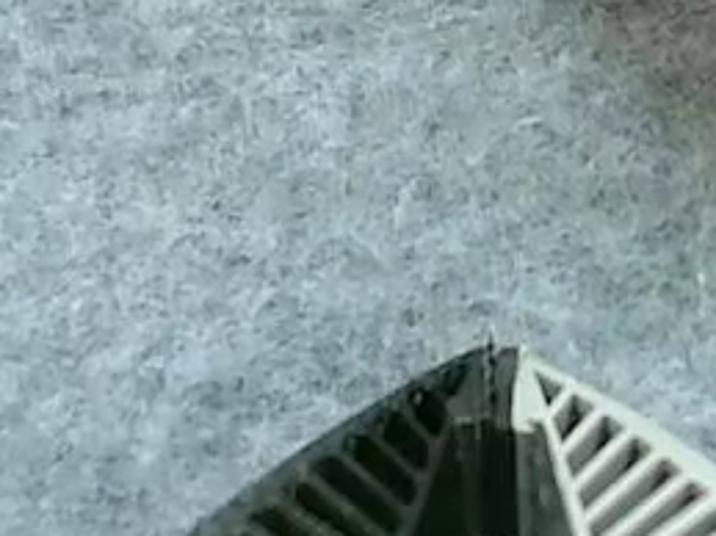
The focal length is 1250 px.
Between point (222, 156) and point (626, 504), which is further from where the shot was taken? point (222, 156)
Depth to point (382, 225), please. 160 millimetres
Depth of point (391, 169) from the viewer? 162 millimetres
